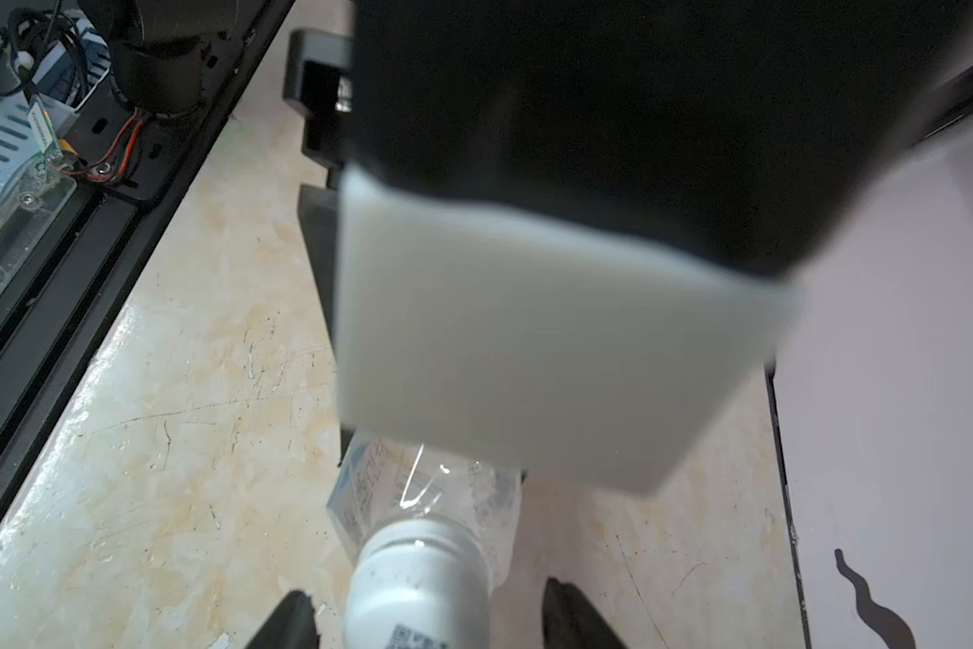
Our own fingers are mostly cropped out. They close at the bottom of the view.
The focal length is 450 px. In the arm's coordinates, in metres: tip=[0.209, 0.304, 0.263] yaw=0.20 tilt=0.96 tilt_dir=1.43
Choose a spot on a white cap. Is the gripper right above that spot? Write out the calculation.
White cap: pixel (416, 629)
Spot straight below the gripper: (433, 611)
Offset right in the image ≈ -0.005 m
Offset up in the image ≈ -0.003 m
Image right, in the arm's axes = (cos(yaw), sin(yaw)) = (cos(0.20), sin(0.20)) = (0.980, 0.199)
Image up, in the arm's axes = (-sin(yaw), cos(yaw)) = (-0.199, 0.980)
Move = offset right × image right + offset up × image up = -0.005 × (0.980, 0.199) + (-0.003) × (-0.199, 0.980) = (-0.004, -0.004) m
Target = tip + move = (0.209, 0.304) + (-0.004, -0.004) = (0.205, 0.300) m
Distance to move = √((-0.004)² + (-0.004)²) = 0.006 m
Lined up (within 0.02 m)? 0.006 < 0.02, so yes
